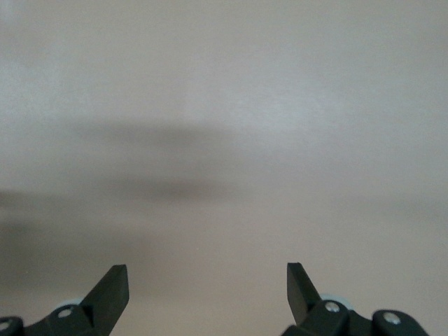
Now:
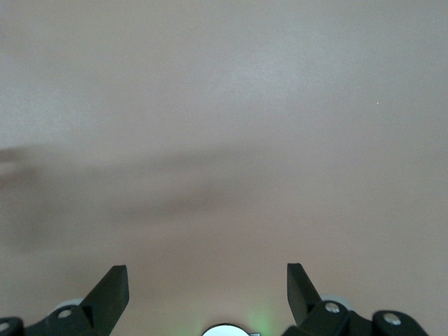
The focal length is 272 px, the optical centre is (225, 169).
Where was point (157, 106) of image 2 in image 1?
[192, 180]
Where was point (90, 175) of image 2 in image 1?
[81, 244]
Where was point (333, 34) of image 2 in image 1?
[434, 147]
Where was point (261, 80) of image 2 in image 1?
[332, 180]
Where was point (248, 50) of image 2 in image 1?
[327, 140]
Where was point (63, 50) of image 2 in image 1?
[86, 81]
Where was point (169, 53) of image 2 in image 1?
[225, 119]
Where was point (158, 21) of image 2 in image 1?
[222, 77]
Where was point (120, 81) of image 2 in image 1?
[152, 138]
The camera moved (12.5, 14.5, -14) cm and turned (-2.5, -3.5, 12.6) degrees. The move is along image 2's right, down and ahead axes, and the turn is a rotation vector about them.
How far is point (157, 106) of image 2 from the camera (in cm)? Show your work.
In image 1: (192, 180)
Lens distortion: small
With the camera's turn undone = (192, 180) rotated by (2.5, 3.5, -12.6) degrees = (211, 173)
Disparity in y = 173 − 106 = 67 px
Pixels from centre = 173 − 169 = 4 px
Depth = (focal length × move down − pixels from centre × move ahead) / disparity = (272 × 14.5 − 4 × (-14)) / 67 = (3944 − (-56)) / 67 = 4000 / 67 = 59.7 cm
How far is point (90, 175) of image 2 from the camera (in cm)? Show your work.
In image 1: (81, 244)
Lens distortion: small
With the camera's turn undone = (81, 244) rotated by (2.5, 3.5, -12.6) degrees = (121, 256)
Disparity in y = 256 − 175 = 81 px
Pixels from centre = 256 − 169 = 87 px
Depth = (focal length × move down − pixels from centre × move ahead) / disparity = (272 × 14.5 − 87 × (-14)) / 81 = (3944 − (-1218)) / 81 = 5162 / 81 = 63.7 cm
